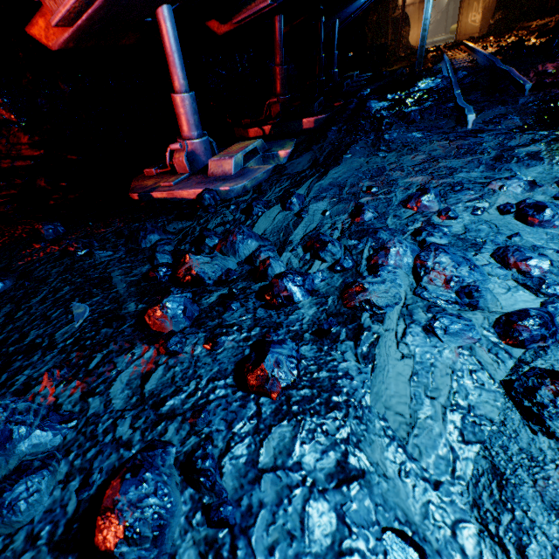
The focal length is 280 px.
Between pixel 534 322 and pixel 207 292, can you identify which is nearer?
pixel 534 322

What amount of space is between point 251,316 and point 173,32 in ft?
10.3

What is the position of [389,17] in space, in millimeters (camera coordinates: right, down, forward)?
(6208, -14814, 15828)

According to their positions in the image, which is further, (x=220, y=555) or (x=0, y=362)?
(x=0, y=362)

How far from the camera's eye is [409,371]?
104cm

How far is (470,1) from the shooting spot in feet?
52.1

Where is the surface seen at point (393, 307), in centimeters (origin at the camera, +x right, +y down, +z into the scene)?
(52, 13, 128)

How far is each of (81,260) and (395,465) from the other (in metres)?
2.28

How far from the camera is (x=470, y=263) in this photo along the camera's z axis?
54.6 inches

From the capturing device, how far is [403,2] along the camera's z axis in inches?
587

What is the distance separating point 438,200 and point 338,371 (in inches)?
60.4

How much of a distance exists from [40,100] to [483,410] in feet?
17.9

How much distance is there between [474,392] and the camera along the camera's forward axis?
0.95m

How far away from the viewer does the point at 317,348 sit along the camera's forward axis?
116cm

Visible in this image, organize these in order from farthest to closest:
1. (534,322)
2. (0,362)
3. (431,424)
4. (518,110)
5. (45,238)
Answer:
(518,110)
(45,238)
(0,362)
(534,322)
(431,424)

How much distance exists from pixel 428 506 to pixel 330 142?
13.5 feet

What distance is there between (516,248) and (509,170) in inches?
49.6

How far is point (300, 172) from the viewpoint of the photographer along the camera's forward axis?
3.08m

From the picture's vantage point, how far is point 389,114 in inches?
183

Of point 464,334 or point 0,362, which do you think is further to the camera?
point 0,362

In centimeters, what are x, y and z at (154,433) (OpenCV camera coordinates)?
(-41, 51, 92)

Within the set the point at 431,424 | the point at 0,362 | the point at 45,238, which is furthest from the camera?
the point at 45,238

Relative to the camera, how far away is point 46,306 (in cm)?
163
